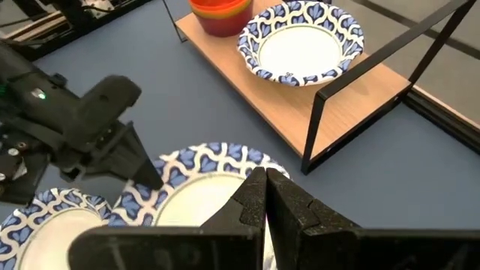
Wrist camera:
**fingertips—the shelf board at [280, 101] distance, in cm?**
About 29.3 cm straight-line.

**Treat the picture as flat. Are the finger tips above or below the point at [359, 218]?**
In the picture, the finger tips are above the point at [359, 218].

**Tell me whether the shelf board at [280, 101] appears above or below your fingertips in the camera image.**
In the camera image, the shelf board at [280, 101] is above the fingertips.

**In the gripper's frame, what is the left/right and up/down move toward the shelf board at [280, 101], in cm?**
Shift 5.0 cm right and 2.9 cm down.

